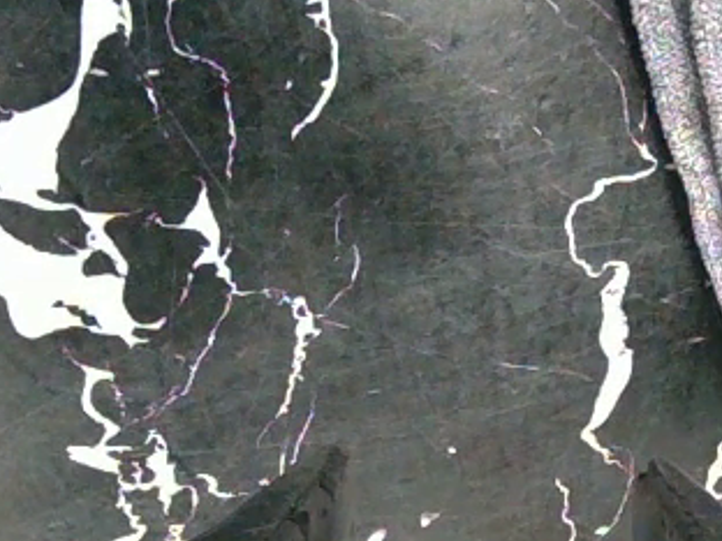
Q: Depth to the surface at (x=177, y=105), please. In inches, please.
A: I'd say 5.4 inches.
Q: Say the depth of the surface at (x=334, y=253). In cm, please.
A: It's roughly 15.9 centimetres from the lens.
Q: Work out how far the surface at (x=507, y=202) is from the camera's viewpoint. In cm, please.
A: Estimated at 16.2 centimetres.
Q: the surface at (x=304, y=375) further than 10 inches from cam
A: no
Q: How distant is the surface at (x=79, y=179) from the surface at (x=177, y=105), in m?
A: About 0.016 metres, straight-line.
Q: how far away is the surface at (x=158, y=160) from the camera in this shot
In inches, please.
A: The camera is 5.5 inches from the surface at (x=158, y=160).
